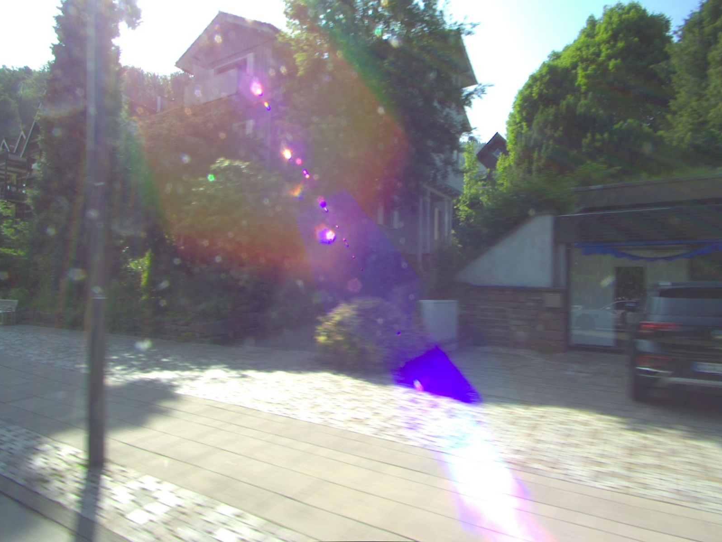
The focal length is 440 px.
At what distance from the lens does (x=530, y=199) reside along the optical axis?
1104 centimetres

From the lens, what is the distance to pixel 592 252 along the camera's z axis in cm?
1003

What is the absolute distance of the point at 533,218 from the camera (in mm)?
10633

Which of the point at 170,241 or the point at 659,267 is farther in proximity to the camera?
the point at 170,241

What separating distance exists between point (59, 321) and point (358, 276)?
31.8ft

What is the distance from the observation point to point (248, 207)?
11647 millimetres

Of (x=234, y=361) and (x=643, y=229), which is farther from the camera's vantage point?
(x=643, y=229)

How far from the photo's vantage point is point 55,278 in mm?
17320

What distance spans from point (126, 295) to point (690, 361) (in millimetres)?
14206

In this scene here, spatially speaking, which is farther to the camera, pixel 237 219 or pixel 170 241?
pixel 170 241

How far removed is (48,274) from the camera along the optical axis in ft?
56.9

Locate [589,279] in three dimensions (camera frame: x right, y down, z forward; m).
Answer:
(5.93, 0.21, 11.44)

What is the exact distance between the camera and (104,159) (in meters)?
3.78

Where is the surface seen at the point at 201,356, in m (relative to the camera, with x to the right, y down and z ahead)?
(-3.15, 1.62, 8.79)

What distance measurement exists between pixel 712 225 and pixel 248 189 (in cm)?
1073

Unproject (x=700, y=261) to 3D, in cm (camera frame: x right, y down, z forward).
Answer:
(786, -21, 1019)

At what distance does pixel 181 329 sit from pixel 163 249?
5.49m

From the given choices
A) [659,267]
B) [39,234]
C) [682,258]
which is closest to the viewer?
[682,258]

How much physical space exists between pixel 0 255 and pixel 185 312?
47.4 feet

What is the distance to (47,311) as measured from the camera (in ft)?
48.7

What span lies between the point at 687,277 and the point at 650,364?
6578mm

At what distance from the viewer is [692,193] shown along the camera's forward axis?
1168 cm

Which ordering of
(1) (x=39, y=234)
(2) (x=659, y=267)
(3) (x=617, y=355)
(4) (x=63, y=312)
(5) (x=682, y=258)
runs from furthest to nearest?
(1) (x=39, y=234), (4) (x=63, y=312), (2) (x=659, y=267), (3) (x=617, y=355), (5) (x=682, y=258)
